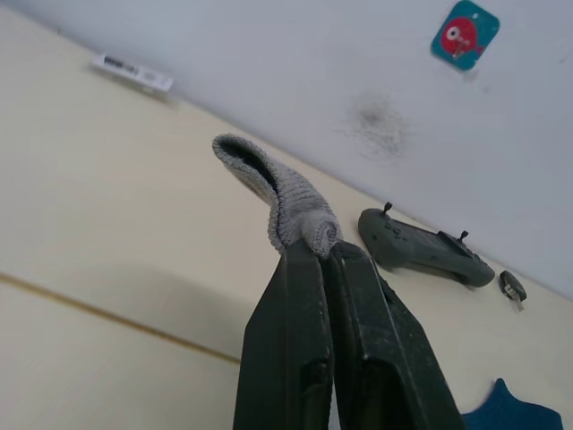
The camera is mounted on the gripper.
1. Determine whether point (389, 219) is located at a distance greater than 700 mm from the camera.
nope
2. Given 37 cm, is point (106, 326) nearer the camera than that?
yep
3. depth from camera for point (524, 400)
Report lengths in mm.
350
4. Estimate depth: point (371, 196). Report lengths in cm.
64.7
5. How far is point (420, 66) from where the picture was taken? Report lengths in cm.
54.2
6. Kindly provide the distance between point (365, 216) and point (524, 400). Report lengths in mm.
255
